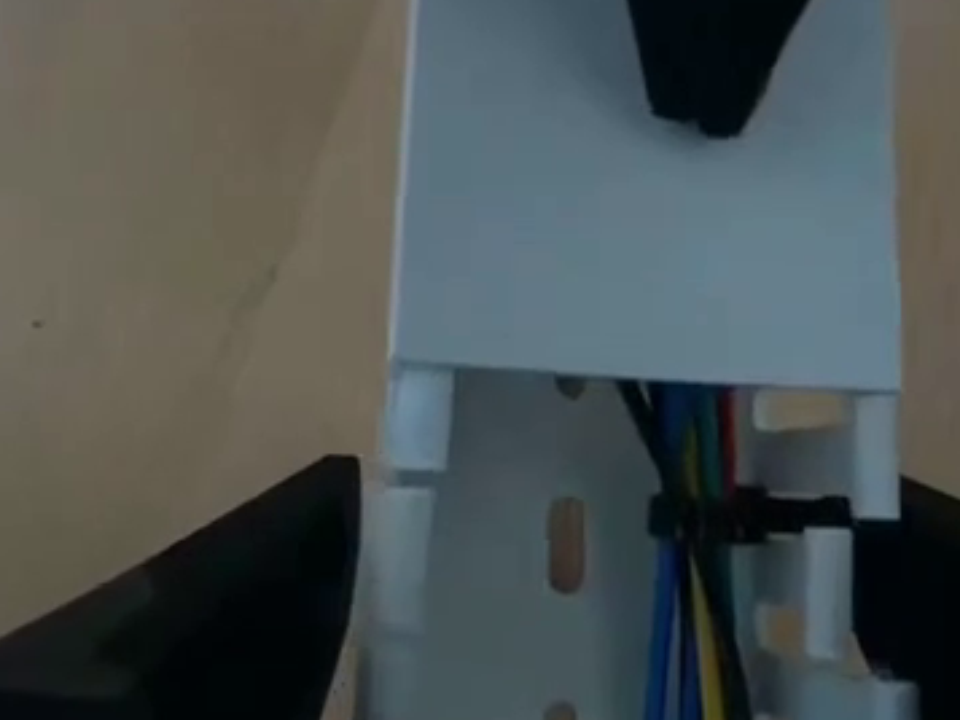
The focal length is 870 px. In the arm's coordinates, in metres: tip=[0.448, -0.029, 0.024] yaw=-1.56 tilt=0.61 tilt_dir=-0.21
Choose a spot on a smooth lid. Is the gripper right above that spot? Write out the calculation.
Smooth lid: pixel (571, 202)
Going straight down, the gripper lands at: (600, 496)
Offset right in the image ≈ -0.011 m
Offset up in the image ≈ 0.024 m
Image right, in the arm's axes = (cos(yaw), sin(yaw)) = (cos(-1.56), sin(-1.56)) = (0.011, -1.000)
Image up, in the arm's axes = (-sin(yaw), cos(yaw)) = (1.000, 0.011)
Move = offset right × image right + offset up × image up = -0.011 × (0.011, -1.000) + 0.024 × (1.000, 0.011) = (0.024, 0.011) m
New position = tip + move = (0.448, -0.029) + (0.024, 0.011) = (0.472, -0.018) m
Length of the move = √(0.024² + 0.011²) = 0.026 m
Lined up (within 0.02 m)? 0.026 ≥ 0.02, so no
